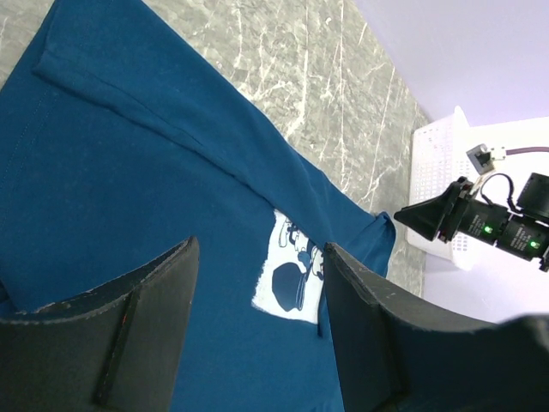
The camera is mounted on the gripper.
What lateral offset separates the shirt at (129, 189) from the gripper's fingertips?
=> 10.5 centimetres left.
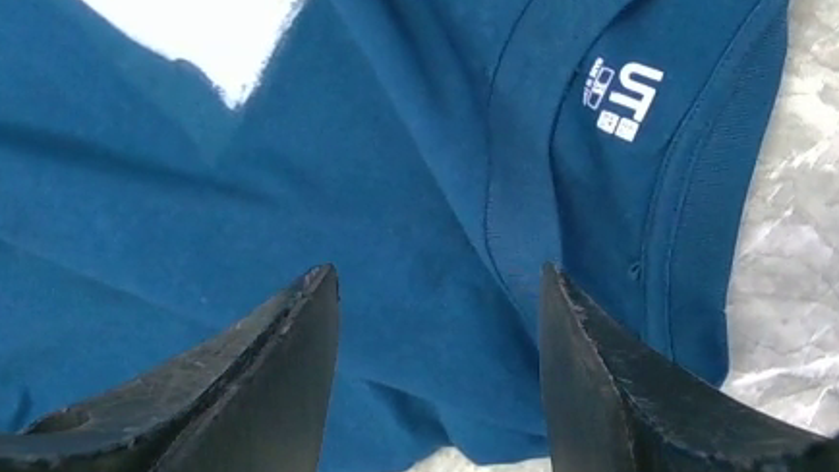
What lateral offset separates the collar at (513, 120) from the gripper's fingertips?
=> 2.0 centimetres right.
